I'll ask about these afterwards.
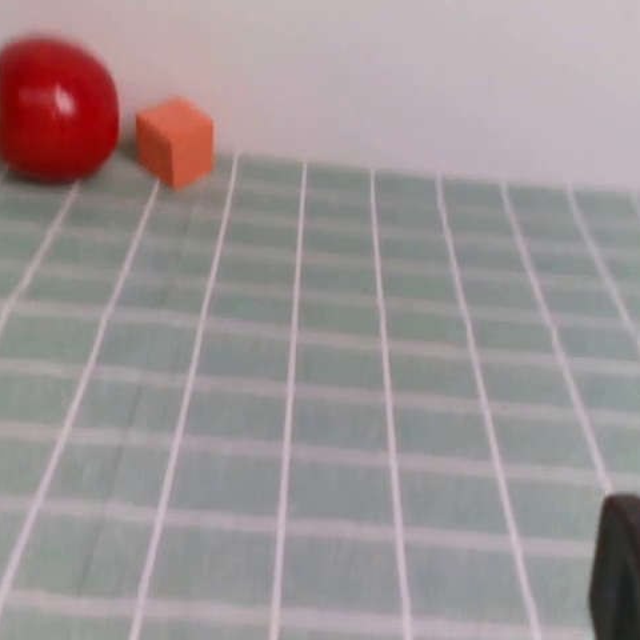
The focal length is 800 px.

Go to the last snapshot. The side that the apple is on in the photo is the left.
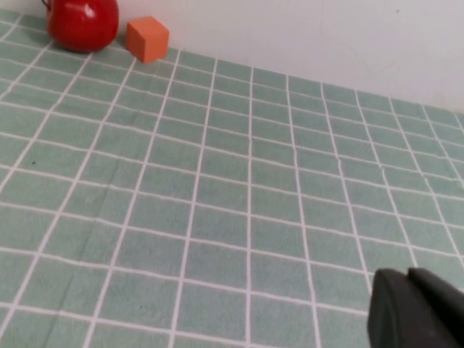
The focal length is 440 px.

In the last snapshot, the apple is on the left.
